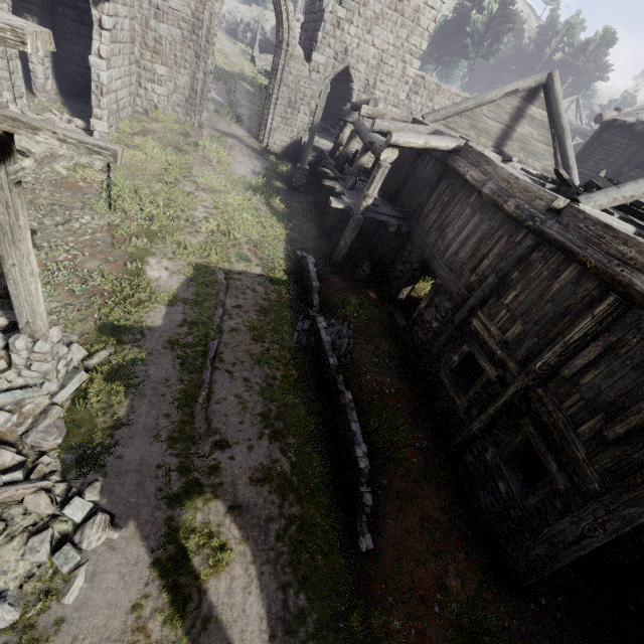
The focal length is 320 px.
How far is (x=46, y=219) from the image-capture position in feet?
30.5

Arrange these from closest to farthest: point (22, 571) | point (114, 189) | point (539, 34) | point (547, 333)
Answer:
point (22, 571) → point (547, 333) → point (114, 189) → point (539, 34)

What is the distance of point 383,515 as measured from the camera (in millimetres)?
6660

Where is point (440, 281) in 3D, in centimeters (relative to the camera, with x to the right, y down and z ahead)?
(365, -126, 993)

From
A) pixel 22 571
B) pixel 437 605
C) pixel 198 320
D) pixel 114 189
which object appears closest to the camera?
pixel 22 571

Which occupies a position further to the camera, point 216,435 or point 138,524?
point 216,435

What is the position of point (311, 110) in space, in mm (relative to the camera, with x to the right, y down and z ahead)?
(-623, -12488, 18984)

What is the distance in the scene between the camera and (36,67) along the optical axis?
13.8 m

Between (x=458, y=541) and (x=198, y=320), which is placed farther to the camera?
(x=198, y=320)

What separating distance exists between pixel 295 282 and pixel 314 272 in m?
0.97

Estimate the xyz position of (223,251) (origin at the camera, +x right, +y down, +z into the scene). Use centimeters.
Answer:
(-337, -244, 1106)

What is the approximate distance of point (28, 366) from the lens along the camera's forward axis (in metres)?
5.59

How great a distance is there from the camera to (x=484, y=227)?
29.0ft

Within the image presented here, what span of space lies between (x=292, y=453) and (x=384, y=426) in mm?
2540

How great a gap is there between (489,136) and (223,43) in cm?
3933

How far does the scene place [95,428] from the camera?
19.3 feet

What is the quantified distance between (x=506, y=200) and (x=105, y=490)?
10487 mm

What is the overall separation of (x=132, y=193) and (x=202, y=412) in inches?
364

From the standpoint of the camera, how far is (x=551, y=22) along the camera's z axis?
60812 millimetres

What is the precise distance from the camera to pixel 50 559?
445cm

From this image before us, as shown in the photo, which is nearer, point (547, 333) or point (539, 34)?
point (547, 333)

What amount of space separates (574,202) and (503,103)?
10.2 m

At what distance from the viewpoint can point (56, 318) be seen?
7.24 m
